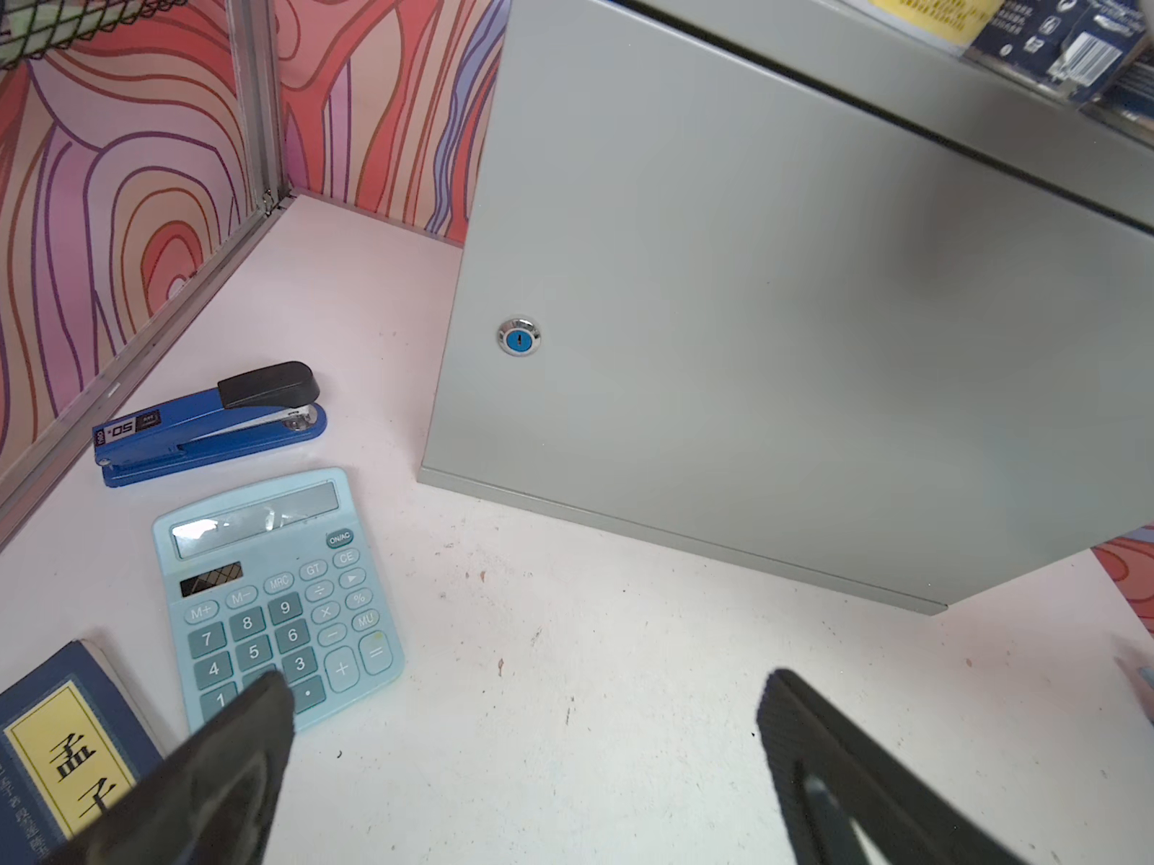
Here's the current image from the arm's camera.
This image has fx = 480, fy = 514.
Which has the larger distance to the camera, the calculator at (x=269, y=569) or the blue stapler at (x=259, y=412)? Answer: blue stapler
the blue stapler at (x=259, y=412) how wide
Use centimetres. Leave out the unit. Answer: 5.3
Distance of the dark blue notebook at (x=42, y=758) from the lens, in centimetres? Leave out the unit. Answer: 24.5
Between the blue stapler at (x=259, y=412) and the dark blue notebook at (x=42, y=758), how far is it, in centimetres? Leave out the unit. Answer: 21.0
